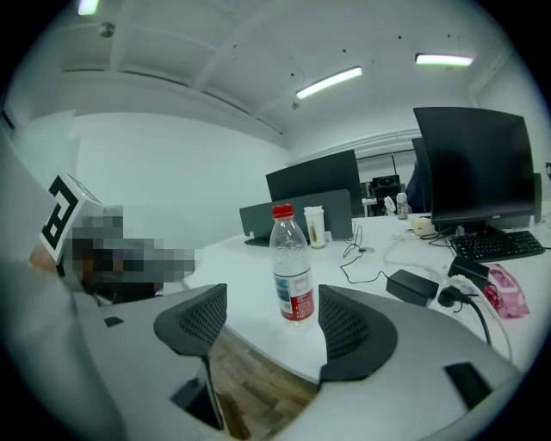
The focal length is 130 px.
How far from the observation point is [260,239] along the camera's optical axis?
2.798 feet

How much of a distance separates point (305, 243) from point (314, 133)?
374.8 cm

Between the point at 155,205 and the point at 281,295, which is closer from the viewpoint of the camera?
the point at 281,295

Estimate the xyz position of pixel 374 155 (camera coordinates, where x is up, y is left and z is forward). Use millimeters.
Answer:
(1640, -2495, 2557)

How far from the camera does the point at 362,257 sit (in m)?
0.410

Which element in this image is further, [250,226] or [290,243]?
[250,226]

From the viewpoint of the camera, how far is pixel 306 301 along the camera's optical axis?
7.24 inches

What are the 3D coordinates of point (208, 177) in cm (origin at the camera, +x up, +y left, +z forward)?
(62.3, 89.8, 166.2)

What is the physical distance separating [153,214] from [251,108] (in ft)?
9.701

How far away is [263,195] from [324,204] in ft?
6.462

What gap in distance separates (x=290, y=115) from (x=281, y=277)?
13.193 ft

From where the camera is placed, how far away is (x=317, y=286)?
0.324 metres

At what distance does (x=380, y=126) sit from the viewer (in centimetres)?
197.4

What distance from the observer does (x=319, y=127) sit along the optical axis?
281.5 cm

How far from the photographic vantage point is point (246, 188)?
217.7 cm

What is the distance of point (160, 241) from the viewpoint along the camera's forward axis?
3.790 ft

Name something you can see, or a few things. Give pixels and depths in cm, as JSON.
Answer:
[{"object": "bottle", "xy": [293, 276], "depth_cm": 17.7}]

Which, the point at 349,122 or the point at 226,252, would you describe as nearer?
the point at 226,252
